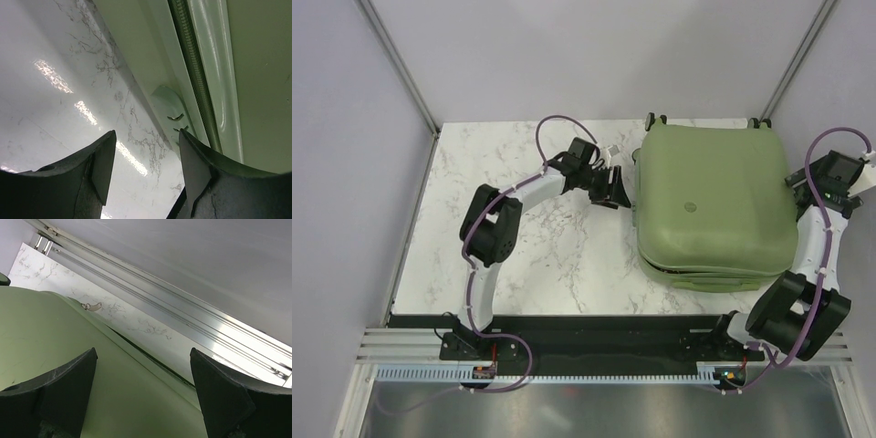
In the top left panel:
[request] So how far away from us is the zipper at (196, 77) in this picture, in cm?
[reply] ~12.0 centimeters.
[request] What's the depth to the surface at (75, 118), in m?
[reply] ~0.183 meters.
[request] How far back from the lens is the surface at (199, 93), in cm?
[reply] ~12.9 centimeters.
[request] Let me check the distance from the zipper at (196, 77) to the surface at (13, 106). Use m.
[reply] ~0.145 meters.
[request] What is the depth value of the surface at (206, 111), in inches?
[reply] ~5.5 inches.
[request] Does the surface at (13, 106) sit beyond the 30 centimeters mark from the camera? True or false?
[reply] False.
